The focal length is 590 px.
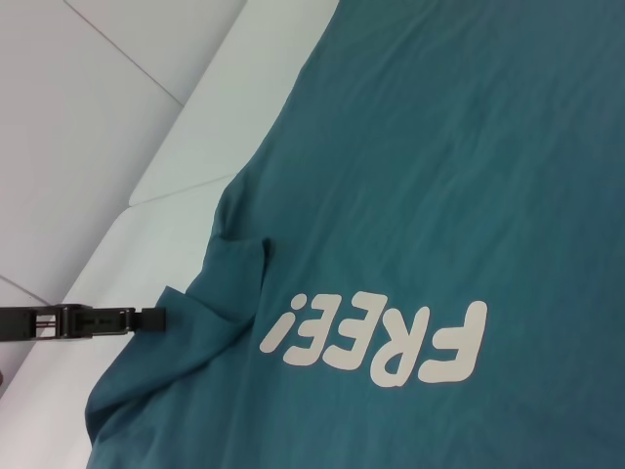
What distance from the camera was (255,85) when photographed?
811 millimetres

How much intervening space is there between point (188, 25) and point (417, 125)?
0.713m

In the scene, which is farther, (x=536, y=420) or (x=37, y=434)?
(x=37, y=434)

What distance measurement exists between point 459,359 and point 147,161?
793 millimetres

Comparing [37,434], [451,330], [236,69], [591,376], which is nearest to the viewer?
[591,376]

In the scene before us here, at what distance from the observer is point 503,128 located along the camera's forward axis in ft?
1.282

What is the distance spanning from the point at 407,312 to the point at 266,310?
0.138 m

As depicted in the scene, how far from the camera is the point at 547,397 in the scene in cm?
26.3

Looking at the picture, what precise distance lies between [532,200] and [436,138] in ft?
0.391

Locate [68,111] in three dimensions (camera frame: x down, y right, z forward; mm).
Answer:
(-190, -377, 904)

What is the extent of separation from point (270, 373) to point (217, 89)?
2.066ft

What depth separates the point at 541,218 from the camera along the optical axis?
0.324m

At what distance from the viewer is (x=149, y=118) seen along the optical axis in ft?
3.256

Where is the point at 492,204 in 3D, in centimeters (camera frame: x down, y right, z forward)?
(-1.9, 10.5, 35.6)

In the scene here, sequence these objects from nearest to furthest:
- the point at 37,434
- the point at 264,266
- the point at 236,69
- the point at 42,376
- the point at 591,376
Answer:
the point at 591,376
the point at 264,266
the point at 37,434
the point at 42,376
the point at 236,69

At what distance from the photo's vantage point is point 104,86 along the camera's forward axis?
0.941 meters

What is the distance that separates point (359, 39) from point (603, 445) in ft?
1.653

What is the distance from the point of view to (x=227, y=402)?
0.419 m

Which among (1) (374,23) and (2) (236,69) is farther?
(2) (236,69)

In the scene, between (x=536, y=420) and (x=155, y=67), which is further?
(x=155, y=67)

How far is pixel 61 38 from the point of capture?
2.950ft

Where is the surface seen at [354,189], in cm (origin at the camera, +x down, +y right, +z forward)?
(-3.9, 2.9, 47.2)

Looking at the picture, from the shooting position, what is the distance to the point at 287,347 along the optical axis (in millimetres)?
410
